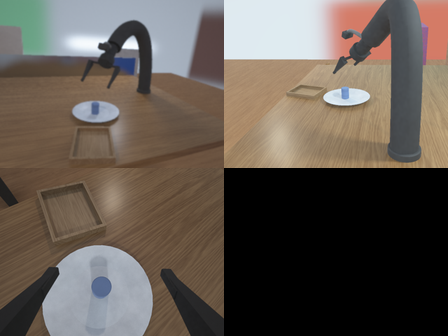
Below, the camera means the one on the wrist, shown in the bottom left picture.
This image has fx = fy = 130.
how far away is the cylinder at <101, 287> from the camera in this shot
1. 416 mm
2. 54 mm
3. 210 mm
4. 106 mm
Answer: 3. 210 mm
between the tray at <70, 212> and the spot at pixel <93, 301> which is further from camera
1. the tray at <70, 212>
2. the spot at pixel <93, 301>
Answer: 1. the tray at <70, 212>
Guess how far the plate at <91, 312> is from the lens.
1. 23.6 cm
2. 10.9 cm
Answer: 1. 23.6 cm
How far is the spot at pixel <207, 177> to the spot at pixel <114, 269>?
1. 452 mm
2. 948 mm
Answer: 1. 452 mm
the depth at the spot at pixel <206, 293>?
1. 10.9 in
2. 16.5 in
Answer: 1. 10.9 in
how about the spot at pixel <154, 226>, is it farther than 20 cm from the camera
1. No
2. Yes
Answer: 2. Yes
